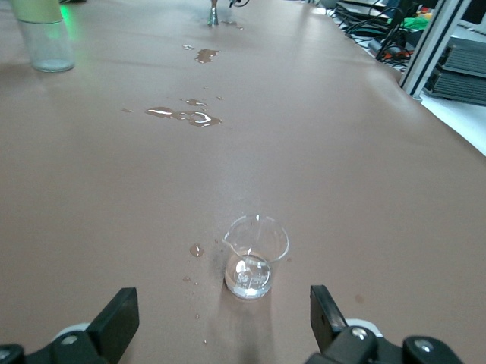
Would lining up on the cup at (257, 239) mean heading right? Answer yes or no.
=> Yes
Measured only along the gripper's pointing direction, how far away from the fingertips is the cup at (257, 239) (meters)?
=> Around 0.148 meters
